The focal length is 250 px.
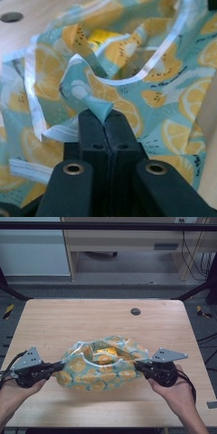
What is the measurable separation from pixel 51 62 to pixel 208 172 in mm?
221

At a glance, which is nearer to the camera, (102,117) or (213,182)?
(102,117)

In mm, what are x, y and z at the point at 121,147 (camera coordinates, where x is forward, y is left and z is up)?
(81, -4, -13)

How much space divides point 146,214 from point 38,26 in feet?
1.572

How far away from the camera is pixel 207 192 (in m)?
0.271

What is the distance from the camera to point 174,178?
70mm

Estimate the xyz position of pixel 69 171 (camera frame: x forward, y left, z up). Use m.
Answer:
(0.072, 0.012, -0.018)

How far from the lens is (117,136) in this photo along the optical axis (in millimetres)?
88

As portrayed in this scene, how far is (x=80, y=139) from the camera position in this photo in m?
0.085

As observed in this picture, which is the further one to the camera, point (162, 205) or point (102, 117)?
point (102, 117)

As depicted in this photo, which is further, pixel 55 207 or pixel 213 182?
pixel 213 182

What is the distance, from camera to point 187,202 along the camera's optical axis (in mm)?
61

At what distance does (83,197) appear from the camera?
6.0 cm

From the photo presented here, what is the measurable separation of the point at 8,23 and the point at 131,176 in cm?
49.6

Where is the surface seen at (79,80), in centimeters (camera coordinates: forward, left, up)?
(12.6, 1.5, 1.4)

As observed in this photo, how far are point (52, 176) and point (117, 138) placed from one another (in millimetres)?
29

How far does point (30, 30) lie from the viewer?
472 mm

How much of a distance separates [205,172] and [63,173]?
10.01 inches

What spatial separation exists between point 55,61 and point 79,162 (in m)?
0.095

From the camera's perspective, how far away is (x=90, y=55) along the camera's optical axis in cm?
16.1

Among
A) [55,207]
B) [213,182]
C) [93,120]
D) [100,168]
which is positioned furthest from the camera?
[213,182]

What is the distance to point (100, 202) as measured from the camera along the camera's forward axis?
8.3 centimetres

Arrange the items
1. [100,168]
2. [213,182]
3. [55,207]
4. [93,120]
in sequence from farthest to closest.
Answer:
[213,182], [93,120], [100,168], [55,207]
